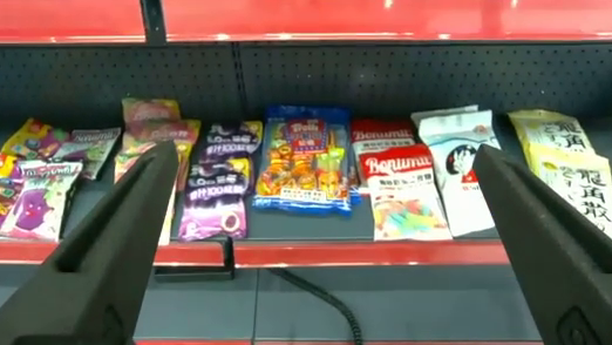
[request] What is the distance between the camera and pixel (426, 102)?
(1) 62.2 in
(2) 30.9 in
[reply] (2)
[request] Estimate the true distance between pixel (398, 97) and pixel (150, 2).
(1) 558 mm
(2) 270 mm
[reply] (1)
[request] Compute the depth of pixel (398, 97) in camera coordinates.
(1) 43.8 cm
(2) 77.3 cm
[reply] (2)
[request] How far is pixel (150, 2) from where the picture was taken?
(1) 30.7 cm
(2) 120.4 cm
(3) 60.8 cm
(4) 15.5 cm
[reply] (1)
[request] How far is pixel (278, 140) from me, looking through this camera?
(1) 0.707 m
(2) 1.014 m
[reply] (1)
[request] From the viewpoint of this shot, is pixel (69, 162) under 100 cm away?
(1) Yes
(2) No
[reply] (1)
